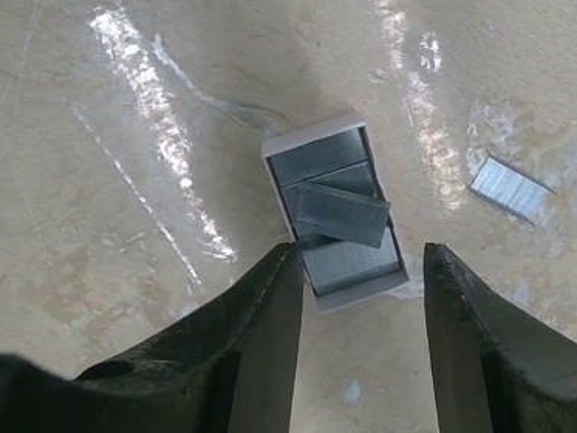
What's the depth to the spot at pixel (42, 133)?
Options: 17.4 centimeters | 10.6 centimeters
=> 17.4 centimeters
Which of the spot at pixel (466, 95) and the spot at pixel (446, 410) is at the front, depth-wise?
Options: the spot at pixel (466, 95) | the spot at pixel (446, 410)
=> the spot at pixel (446, 410)
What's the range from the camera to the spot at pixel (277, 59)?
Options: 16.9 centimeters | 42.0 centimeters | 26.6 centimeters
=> 16.9 centimeters
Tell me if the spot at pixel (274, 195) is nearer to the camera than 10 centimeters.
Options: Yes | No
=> No
